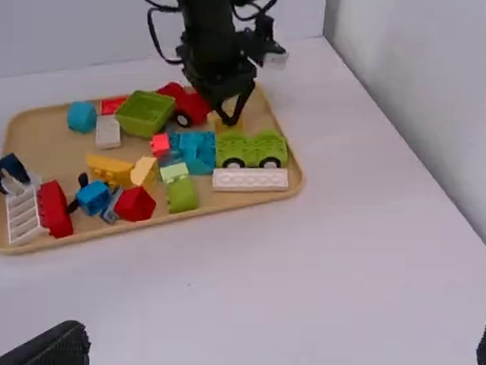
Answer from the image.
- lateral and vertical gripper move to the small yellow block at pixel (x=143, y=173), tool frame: Left by 6.8 inches; down by 5.0 inches
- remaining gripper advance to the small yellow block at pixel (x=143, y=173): 15.3 inches
